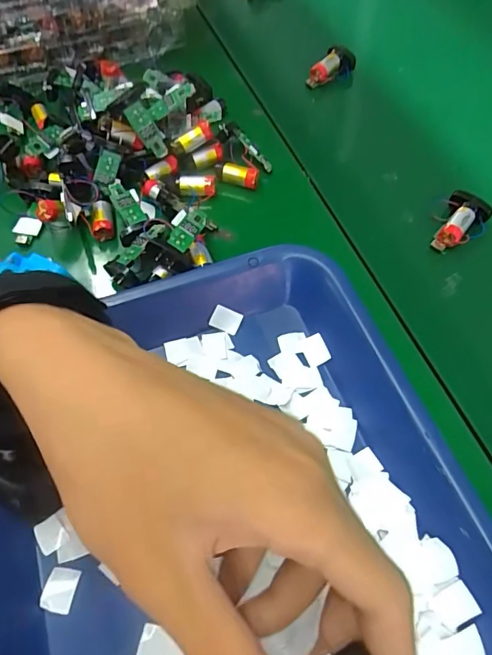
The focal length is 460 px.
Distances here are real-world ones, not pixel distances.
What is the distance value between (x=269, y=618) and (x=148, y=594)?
0.182ft

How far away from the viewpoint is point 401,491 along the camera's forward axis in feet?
0.838

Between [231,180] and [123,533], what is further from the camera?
[231,180]

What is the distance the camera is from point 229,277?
0.307 meters

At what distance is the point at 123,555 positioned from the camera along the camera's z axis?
5.34 inches

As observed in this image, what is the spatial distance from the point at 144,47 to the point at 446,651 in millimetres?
530

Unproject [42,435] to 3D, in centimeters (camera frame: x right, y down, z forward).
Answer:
(-6.4, 3.4, 14.6)

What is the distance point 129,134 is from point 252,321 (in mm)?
185

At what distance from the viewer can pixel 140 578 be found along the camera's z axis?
0.135 metres

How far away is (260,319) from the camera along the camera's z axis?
31.9cm

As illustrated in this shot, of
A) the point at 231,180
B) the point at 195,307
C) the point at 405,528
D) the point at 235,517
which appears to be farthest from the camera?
the point at 231,180

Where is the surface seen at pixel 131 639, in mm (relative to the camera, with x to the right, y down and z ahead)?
(-56, 152, 227)

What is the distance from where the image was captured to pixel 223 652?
5.20 inches

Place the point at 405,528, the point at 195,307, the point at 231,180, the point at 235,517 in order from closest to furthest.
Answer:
the point at 235,517, the point at 405,528, the point at 195,307, the point at 231,180

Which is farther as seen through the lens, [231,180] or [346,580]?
[231,180]

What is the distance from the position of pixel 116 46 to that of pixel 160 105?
13.6cm

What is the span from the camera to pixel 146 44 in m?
0.454

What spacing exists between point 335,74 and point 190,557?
18.50 inches

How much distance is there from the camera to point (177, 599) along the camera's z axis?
0.133 meters

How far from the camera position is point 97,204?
0.359 metres

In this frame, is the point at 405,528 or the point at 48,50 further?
the point at 48,50

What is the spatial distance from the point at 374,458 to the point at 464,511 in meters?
0.055

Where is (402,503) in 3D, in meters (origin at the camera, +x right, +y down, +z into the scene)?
(0.085, 0.096, 0.252)
